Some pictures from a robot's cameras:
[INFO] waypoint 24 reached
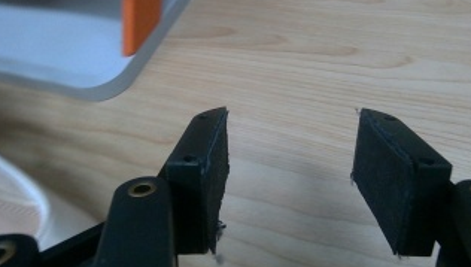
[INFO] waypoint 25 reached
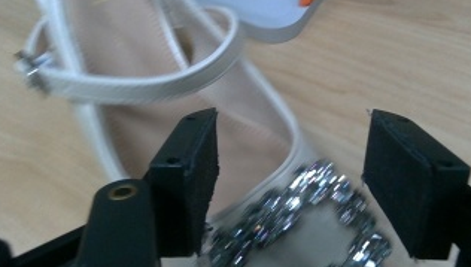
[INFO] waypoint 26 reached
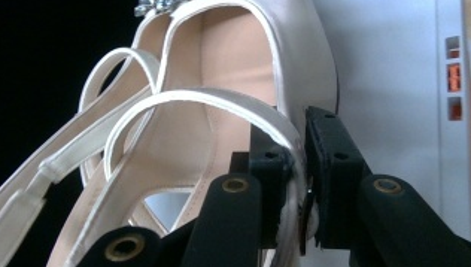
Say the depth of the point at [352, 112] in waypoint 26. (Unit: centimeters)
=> About 17.9 cm.
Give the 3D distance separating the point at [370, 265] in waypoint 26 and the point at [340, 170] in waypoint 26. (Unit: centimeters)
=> ~2.1 cm
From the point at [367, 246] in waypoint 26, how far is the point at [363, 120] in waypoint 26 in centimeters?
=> Just about 11.5 cm.
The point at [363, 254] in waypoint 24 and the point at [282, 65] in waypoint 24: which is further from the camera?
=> The point at [282, 65] in waypoint 24, I'd say.
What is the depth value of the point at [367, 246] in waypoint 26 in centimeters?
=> Roughly 7.1 cm from the viewpoint.
